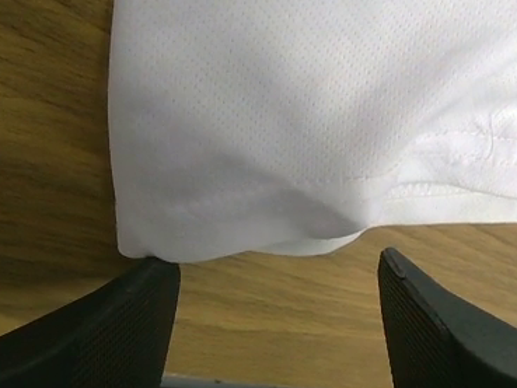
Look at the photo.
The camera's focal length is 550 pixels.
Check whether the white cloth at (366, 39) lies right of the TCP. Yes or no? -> Yes.
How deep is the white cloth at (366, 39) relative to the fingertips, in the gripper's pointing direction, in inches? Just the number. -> 1.3
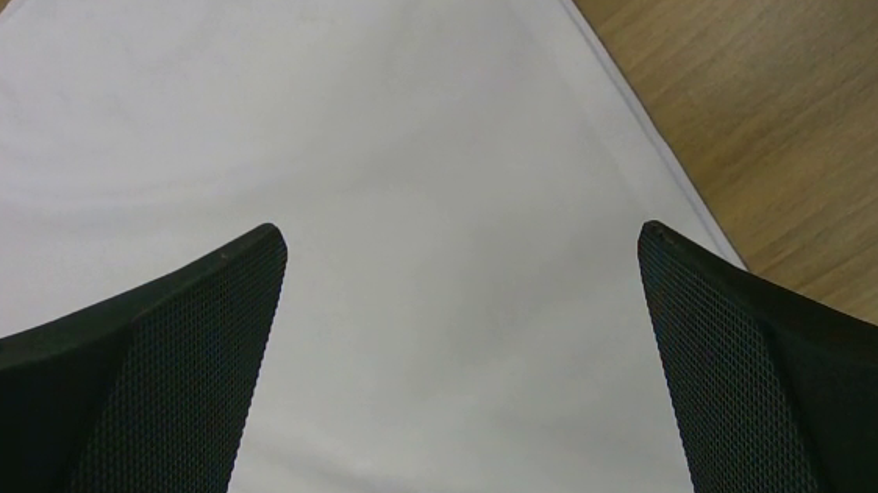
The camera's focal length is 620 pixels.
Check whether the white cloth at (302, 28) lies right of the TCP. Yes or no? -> No.
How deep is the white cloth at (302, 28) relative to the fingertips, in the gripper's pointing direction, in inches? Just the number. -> 6.8
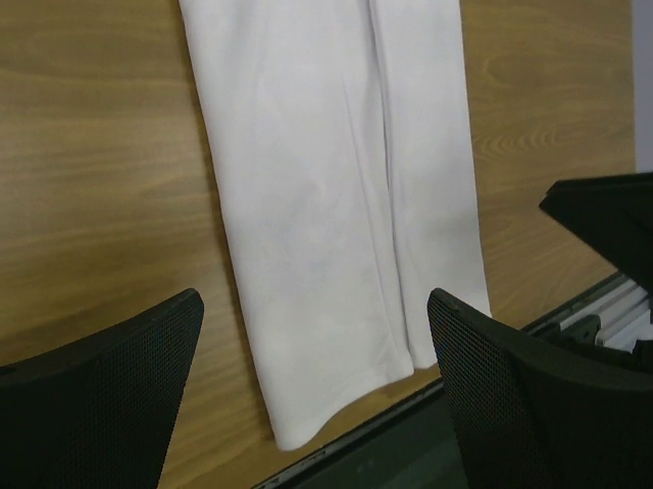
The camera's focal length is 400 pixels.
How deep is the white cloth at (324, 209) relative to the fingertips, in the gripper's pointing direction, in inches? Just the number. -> 4.0
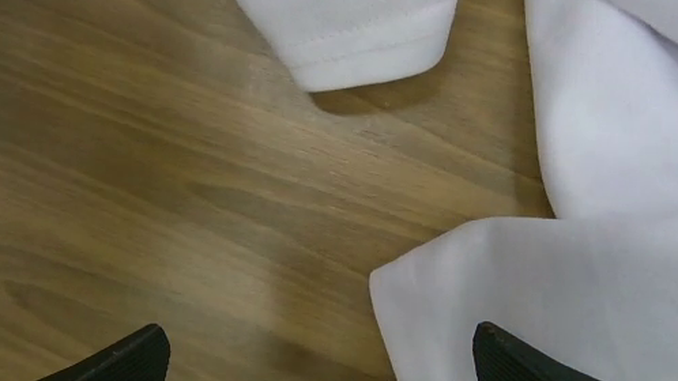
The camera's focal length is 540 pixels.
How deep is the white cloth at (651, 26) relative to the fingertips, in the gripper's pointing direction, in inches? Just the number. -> 2.8
